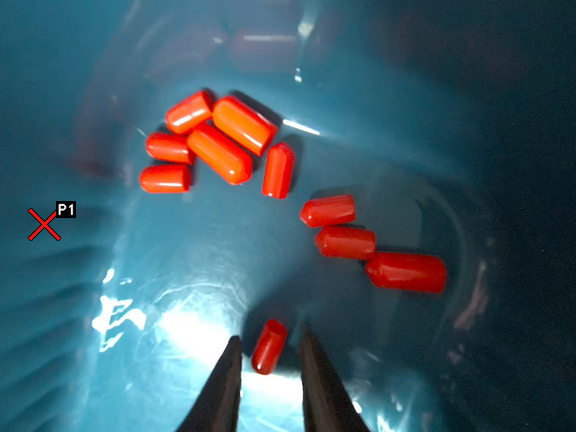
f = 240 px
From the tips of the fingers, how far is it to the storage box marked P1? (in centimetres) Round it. approx. 9 cm
